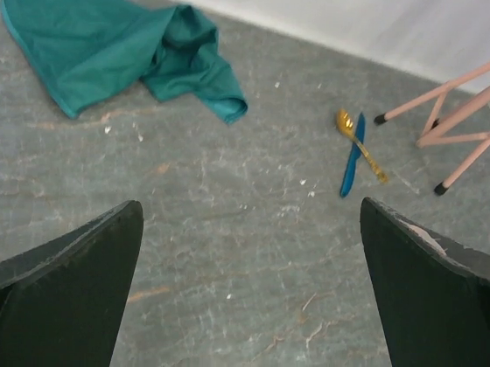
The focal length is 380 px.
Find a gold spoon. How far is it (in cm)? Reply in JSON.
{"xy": [345, 124], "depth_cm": 71.3}
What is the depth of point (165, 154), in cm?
55.9
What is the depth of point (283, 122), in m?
0.678
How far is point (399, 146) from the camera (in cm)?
77.0
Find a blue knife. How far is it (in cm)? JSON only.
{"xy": [355, 153], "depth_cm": 70.7}
